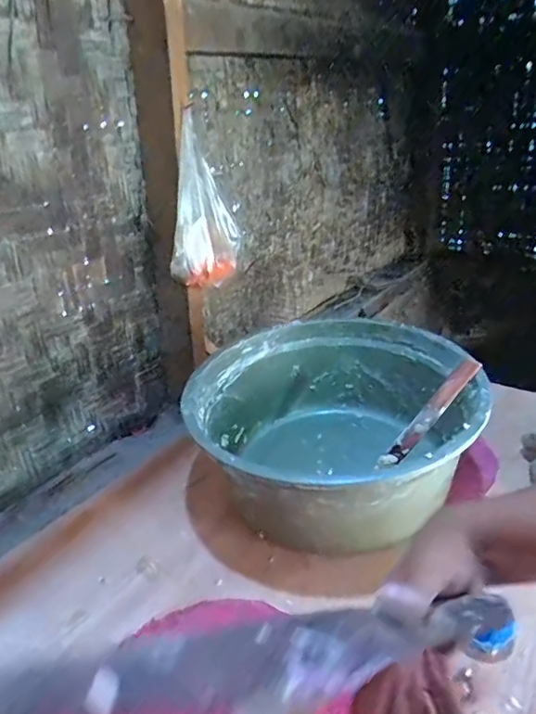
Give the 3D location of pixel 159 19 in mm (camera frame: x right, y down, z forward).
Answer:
(-184, -575, 883)

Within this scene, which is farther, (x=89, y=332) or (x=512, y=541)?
(x=89, y=332)

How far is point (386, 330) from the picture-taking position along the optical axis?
87.5 centimetres

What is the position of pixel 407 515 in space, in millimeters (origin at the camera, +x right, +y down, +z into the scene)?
(181, 205, 674)

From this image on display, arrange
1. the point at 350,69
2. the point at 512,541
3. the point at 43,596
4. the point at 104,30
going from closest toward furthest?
the point at 512,541 → the point at 43,596 → the point at 104,30 → the point at 350,69

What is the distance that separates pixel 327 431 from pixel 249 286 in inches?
22.77

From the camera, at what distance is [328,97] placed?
1483mm

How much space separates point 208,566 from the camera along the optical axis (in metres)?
0.677

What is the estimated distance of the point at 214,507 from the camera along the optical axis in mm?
711

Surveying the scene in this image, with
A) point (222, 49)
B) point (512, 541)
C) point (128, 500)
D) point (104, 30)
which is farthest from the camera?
point (222, 49)

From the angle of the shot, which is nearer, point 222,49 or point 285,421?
point 285,421

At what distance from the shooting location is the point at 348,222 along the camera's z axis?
1742mm

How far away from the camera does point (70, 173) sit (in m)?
0.891

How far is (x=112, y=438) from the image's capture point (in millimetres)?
1098

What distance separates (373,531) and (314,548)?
79 mm

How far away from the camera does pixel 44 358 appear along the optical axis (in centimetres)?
94.0

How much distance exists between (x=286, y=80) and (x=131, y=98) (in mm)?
527

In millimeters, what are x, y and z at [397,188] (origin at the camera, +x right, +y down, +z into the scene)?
(503, -655, 2021)

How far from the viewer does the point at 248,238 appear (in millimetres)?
1322

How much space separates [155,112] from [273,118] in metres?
0.439

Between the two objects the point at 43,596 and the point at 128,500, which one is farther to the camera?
the point at 128,500

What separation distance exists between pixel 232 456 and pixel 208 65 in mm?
862

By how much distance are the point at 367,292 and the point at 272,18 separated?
2.945 feet
